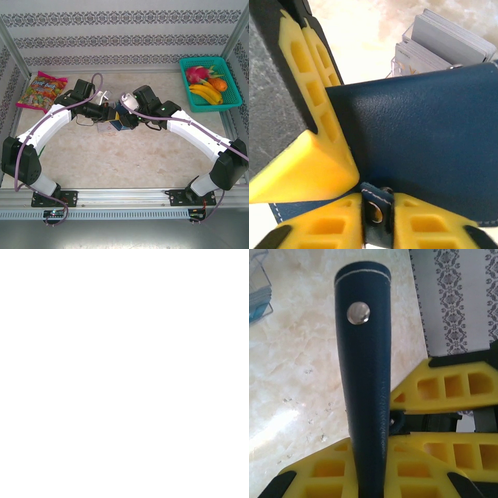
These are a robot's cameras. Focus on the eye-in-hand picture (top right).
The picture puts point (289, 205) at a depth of 9.0 cm.
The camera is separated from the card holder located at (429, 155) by 7.8 cm.
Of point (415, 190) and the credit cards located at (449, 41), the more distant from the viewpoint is the credit cards located at (449, 41).
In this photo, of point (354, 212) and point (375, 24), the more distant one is point (375, 24).
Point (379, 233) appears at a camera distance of 8.1 cm.
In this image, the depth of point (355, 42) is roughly 37.4 cm.
